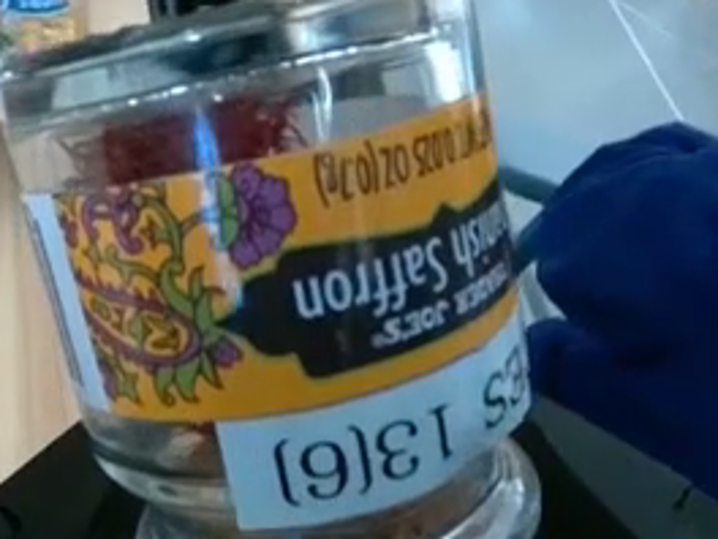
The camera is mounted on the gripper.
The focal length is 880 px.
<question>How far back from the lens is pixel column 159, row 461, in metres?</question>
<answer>0.070</answer>
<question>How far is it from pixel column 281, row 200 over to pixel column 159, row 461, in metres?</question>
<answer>0.024</answer>
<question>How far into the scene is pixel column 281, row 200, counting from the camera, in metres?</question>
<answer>0.063</answer>
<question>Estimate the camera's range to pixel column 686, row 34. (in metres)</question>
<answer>4.656</answer>
